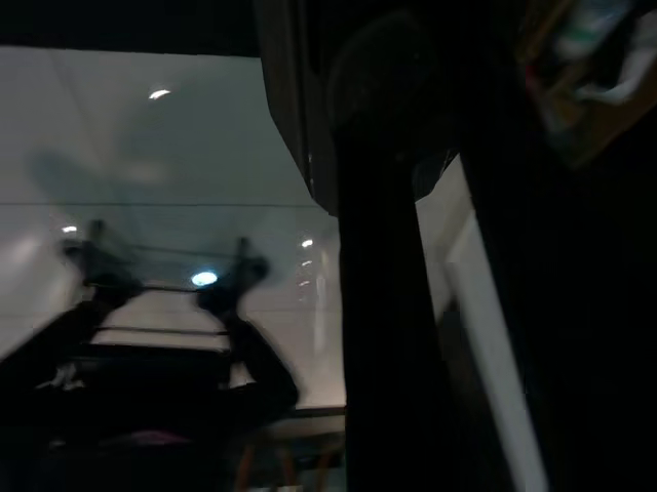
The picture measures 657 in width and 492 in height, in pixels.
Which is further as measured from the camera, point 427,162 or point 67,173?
point 67,173

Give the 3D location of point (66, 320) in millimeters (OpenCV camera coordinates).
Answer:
(-536, 135, 813)

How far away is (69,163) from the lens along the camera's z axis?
0.773 m

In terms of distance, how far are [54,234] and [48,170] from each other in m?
0.160

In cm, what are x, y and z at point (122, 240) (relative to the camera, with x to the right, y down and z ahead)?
(-46.7, -2.9, 90.5)

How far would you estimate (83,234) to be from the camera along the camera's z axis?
2.892 ft

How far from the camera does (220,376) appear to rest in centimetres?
81.9

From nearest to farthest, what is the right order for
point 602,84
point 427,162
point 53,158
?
point 427,162 → point 602,84 → point 53,158

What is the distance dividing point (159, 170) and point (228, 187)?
5.30 inches

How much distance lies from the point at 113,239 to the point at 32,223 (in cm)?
15.7

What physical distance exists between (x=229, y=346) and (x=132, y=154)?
42.8cm

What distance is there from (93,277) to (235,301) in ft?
1.040

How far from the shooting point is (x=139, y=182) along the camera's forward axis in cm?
81.1

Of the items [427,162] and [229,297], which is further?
[229,297]

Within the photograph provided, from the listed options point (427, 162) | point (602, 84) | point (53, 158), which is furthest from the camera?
point (53, 158)

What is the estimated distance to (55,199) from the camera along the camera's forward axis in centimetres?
81.5

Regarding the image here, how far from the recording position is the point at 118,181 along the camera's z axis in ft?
2.643

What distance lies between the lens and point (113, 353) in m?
0.758

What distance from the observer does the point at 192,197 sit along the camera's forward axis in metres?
0.842

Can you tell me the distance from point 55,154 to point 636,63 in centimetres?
96.0

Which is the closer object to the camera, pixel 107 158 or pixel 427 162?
pixel 427 162

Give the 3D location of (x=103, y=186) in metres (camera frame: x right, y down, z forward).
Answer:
(-0.457, -0.135, 0.807)

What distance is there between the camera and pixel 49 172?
0.781m
